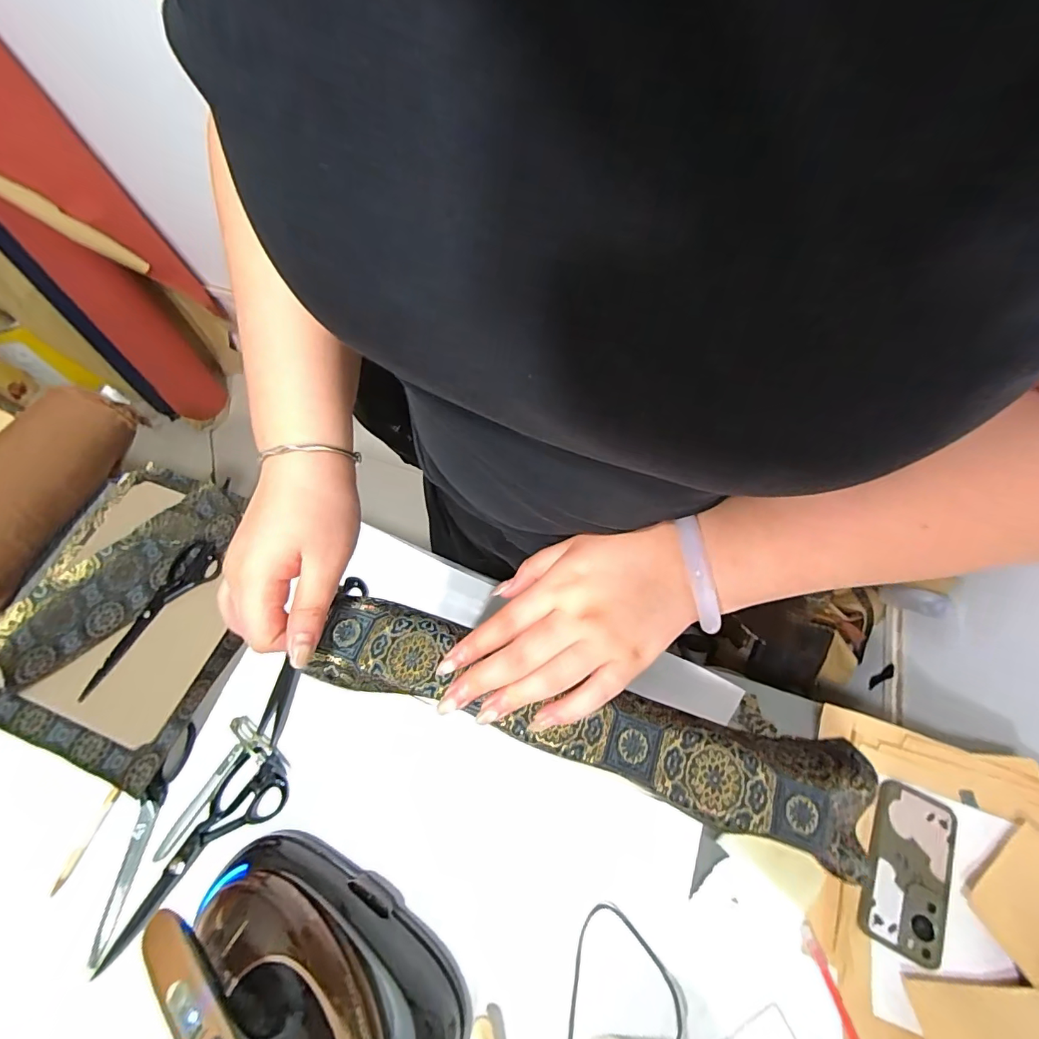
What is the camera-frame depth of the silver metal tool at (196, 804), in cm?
57.9
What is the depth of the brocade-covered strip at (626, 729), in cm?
30.2
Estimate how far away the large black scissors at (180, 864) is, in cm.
55.6
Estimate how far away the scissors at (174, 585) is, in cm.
67.8
